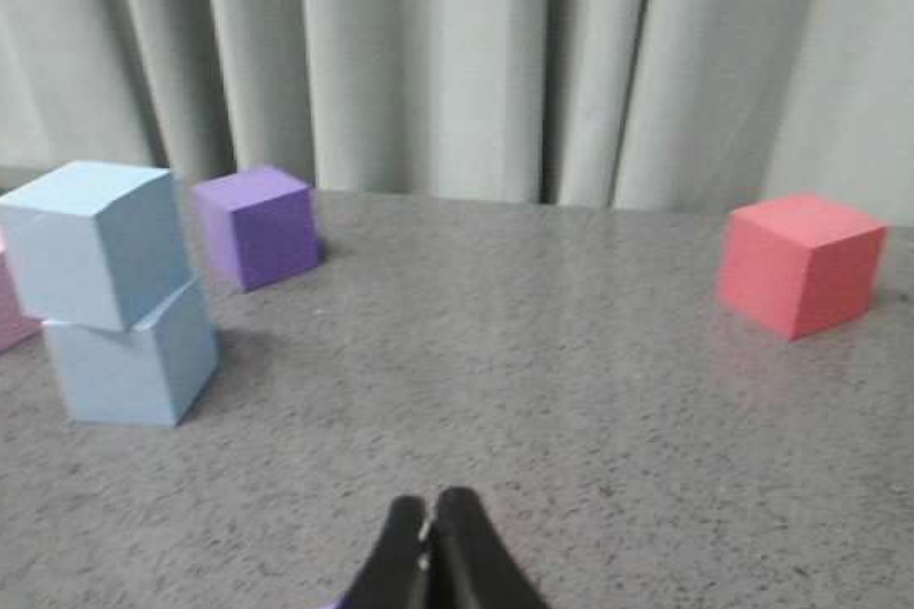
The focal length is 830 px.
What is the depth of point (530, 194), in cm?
68.1
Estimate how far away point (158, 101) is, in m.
0.731
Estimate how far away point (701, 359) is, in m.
0.472
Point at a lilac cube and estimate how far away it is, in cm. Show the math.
Position in the image: (257, 221)
Edge pixels: (246, 171), (271, 281)
Apparent span = sqrt((271 - 246)**2 + (281 - 171)**2) = 113 px
Physical span ~ 8.0 cm
Depth = focal length * physical span / apparent span = 830 * 8.0 / 113 = 58.8 cm
